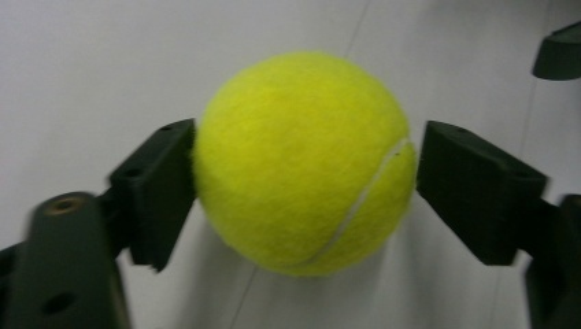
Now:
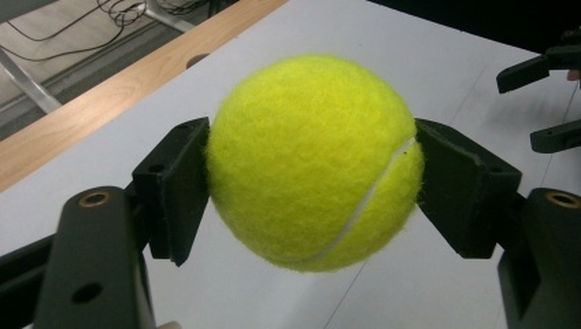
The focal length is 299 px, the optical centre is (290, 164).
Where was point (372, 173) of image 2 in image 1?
moved
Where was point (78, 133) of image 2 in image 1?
out of view
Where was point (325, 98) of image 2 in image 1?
moved
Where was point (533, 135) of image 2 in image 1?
[545, 46]
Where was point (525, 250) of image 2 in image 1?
on the gripper
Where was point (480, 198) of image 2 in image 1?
on the gripper
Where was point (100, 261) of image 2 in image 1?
on the gripper
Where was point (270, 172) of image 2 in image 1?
moved
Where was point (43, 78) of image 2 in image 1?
out of view
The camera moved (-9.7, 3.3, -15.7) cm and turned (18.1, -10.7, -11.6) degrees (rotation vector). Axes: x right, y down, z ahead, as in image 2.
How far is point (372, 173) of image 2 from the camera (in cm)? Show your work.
Match in image 1: it moved, so can't triangulate
Depth by eye ≈ 8.0 cm
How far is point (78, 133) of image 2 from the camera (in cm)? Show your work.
Match in image 1: out of view, so can't triangulate
Depth by eye ≈ 34.9 cm
